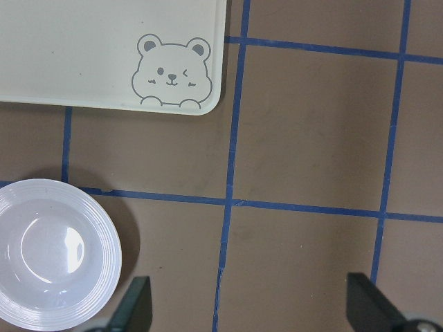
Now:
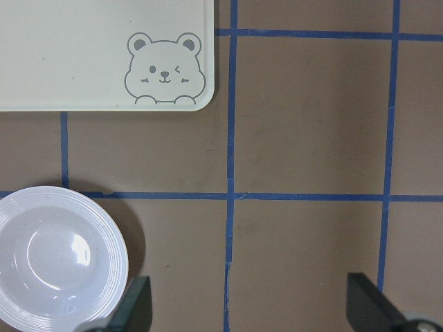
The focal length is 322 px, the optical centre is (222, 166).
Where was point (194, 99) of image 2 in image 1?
[200, 103]
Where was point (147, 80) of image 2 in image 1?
[154, 81]
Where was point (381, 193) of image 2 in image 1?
[377, 210]
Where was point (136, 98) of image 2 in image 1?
[141, 98]
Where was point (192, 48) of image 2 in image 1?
[201, 53]
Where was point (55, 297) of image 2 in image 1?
[45, 291]
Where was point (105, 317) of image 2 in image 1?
[95, 314]
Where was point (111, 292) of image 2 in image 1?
[102, 290]
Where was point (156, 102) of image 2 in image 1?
[162, 104]
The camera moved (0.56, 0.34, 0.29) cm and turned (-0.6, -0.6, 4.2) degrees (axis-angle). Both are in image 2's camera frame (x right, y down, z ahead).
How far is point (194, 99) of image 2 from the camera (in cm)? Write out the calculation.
In image 1: (200, 103)
Lens distortion: small
Without the rotation = (200, 103) rotated by (0.6, 0.6, -4.2) degrees = (199, 101)
Disparity in x = 199 − 194 = 5 px, too small to triangulate
Depth by eye ≈ 46.8 cm
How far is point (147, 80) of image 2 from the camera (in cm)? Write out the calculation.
In image 1: (154, 81)
Lens distortion: small
Without the rotation = (154, 81) rotated by (0.6, 0.6, -4.2) degrees = (151, 83)
Disparity in x = 151 − 147 = 4 px, too small to triangulate
Depth by eye ≈ 46.4 cm
